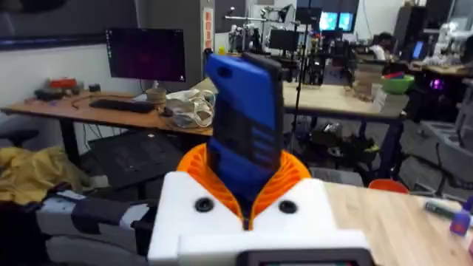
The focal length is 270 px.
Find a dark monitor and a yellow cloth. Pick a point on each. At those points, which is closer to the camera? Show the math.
Dark monitor: pixel (145, 49), depth ≈ 175.7 cm
Yellow cloth: pixel (33, 171), depth ≈ 131.7 cm
Depths: 131.7 < 175.7
Closer: yellow cloth
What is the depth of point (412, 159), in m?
2.806
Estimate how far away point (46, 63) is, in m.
1.930
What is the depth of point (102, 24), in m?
2.368
